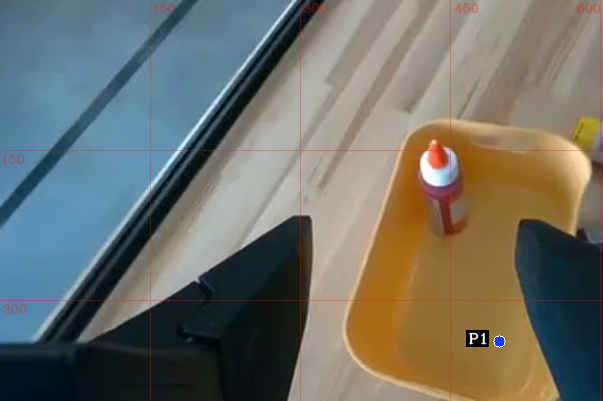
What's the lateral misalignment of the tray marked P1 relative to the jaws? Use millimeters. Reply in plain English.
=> Roughly 85 millimeters to the right for the tray marked P1.
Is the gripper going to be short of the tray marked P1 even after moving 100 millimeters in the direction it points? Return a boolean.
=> True
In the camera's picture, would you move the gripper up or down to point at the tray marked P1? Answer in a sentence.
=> Nudge it down.
